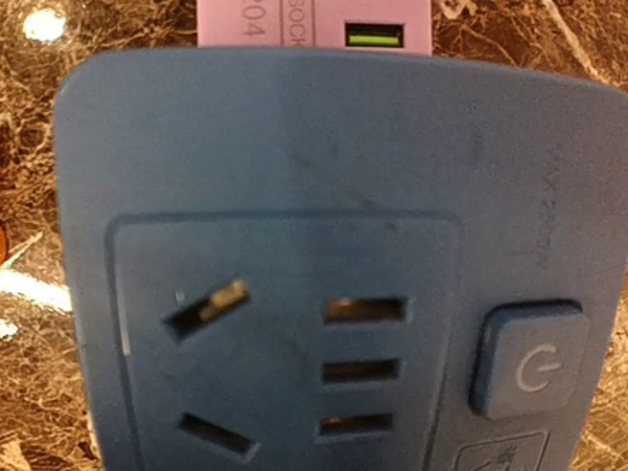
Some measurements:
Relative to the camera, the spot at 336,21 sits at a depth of 9 cm.
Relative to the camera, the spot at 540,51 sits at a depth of 13 cm.
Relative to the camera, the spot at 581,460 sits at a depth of 17 cm.
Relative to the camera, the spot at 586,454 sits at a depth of 17 cm.
